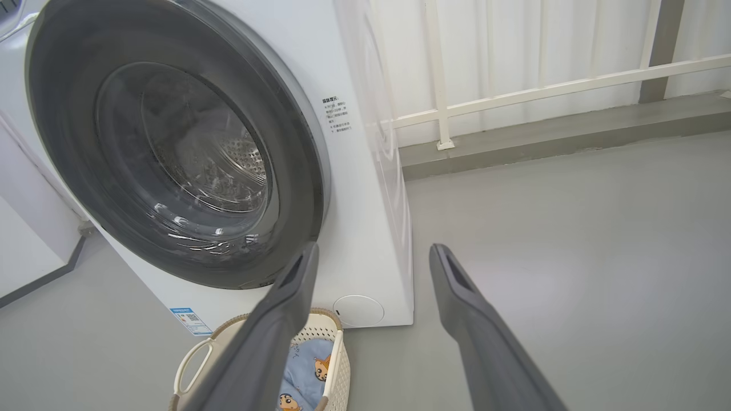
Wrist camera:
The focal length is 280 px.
* **the white railing at (513, 95) camera distance:** 107.0 centimetres
* **straight-line distance the white railing at (513, 95) to the spot at pixel (196, 29):** 110.2 centimetres
* **foreground pick, the spot at pixel (196, 29) vs the spot at pixel (151, 313):** The spot at pixel (196, 29)
* **the spot at pixel (535, 121) depth (from camera):** 120.4 centimetres
